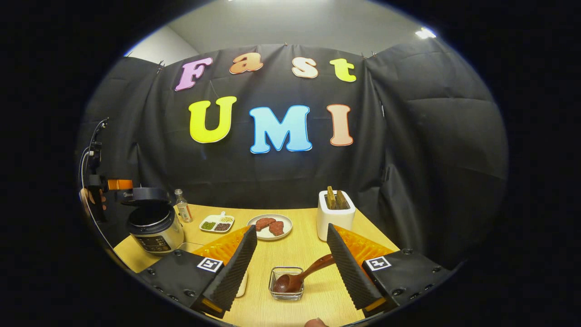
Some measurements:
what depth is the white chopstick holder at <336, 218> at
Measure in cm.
About 41.7 cm
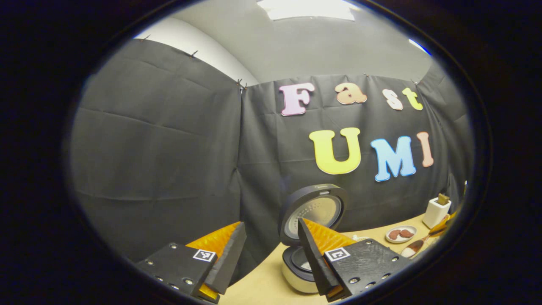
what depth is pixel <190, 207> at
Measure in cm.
About 55.9 cm
